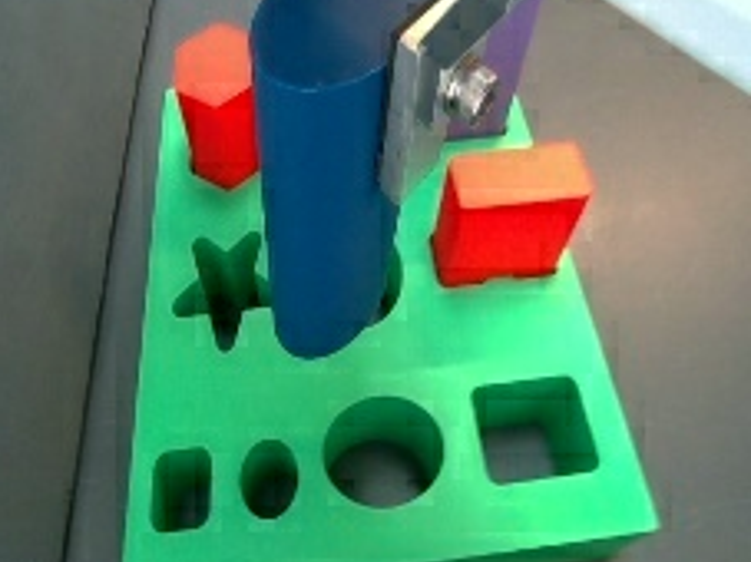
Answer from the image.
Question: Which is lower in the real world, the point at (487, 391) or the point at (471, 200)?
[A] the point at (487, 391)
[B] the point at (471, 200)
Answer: [A] the point at (487, 391)

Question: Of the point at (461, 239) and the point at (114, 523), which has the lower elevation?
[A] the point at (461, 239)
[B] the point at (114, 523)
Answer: [B] the point at (114, 523)

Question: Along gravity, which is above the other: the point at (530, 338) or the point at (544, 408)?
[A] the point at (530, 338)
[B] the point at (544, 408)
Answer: [A] the point at (530, 338)

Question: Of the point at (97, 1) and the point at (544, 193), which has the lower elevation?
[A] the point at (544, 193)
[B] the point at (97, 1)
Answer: [B] the point at (97, 1)

